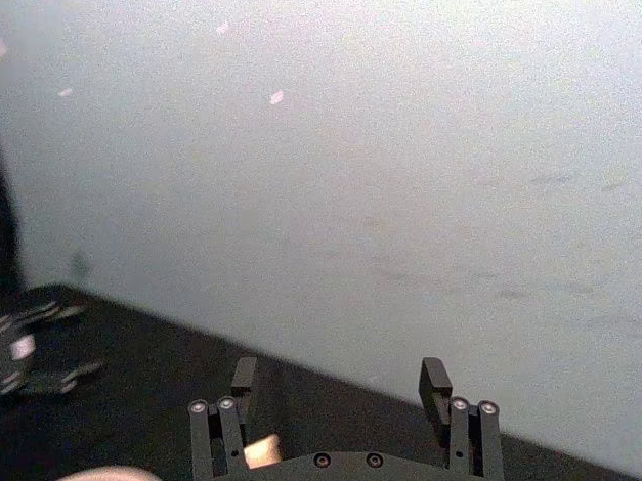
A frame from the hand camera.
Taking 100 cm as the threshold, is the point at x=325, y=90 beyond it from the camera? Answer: no
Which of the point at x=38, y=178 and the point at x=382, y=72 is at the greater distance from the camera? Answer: point at x=38, y=178
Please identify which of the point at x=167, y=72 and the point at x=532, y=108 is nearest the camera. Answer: point at x=532, y=108
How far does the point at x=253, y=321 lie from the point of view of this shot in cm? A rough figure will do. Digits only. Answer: 60
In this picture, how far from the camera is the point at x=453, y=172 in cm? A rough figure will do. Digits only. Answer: 41
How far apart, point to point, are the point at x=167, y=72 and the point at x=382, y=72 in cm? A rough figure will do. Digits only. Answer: 32
